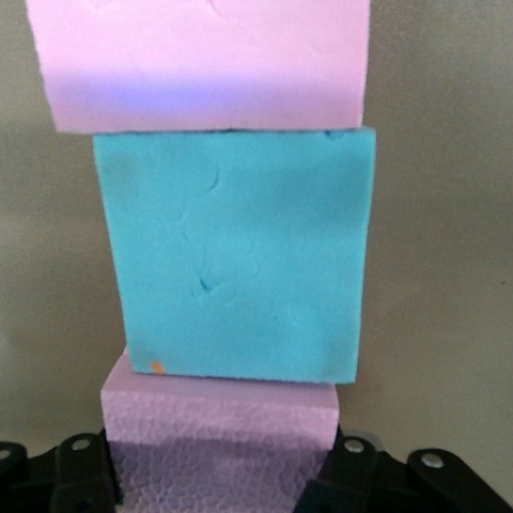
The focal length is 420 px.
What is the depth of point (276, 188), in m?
0.079
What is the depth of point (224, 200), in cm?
8.1
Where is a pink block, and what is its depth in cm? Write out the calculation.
Position in the image: (219, 444)
Opposite edges: (106, 431), (337, 431)
Size in the image = 337 − 106 = 231 px
Actual size ≈ 5.7 cm
Distance from the camera = focal length × actual size / size in the image = 420 × 5.7 / 231 = 10.4 cm
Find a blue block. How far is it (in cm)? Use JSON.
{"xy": [235, 254], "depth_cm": 8.5}
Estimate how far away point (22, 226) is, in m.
0.159
